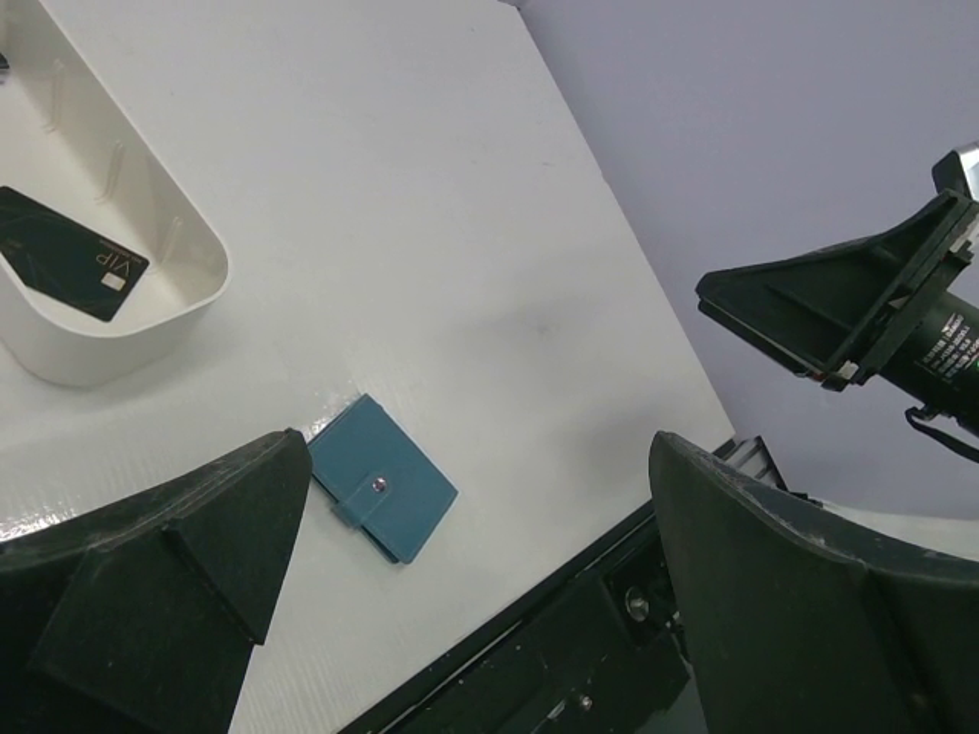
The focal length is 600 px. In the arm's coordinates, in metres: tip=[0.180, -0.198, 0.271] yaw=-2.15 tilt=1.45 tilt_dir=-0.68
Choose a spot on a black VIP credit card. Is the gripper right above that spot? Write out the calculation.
Black VIP credit card: pixel (66, 260)
Where the gripper would land: (186, 575)
Error right in the picture ≈ -0.109 m
Error up in the picture ≈ 0.167 m
Picture right, in the arm's axes = (cos(yaw), sin(yaw)) = (cos(-2.15), sin(-2.15)) = (-0.547, -0.837)
Picture up, in the arm's axes = (-sin(yaw), cos(yaw)) = (0.837, -0.547)
Move = error right × picture right + error up × picture up = -0.109 × (-0.547, -0.837) + 0.167 × (0.837, -0.547) = (0.199, 0.000) m
Target = tip + move = (0.180, -0.198) + (0.199, 0.000) = (0.379, -0.198) m
Length of the move = √(0.199² + 0.000²) = 0.199 m
Lined up (within 0.02 m)? 0.199 ≥ 0.02, so no
